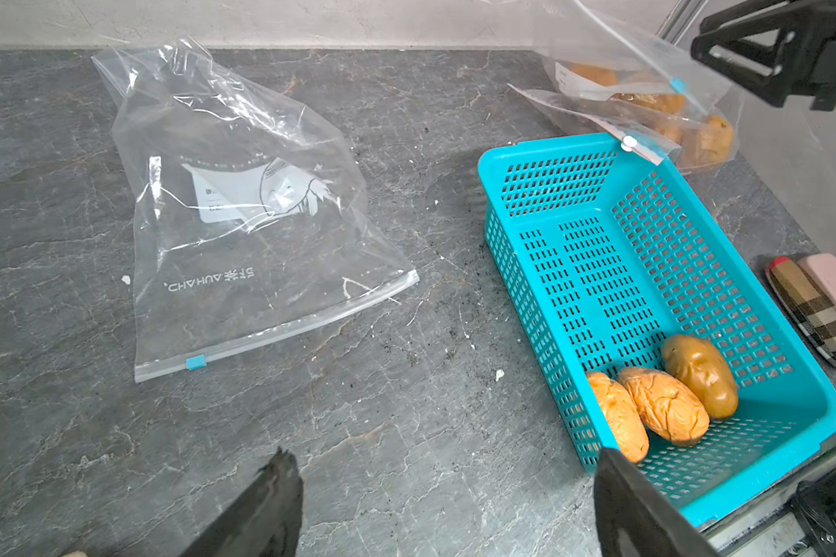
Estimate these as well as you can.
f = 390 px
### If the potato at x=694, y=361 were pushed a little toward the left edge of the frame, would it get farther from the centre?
No.

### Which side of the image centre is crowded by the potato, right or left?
Right.

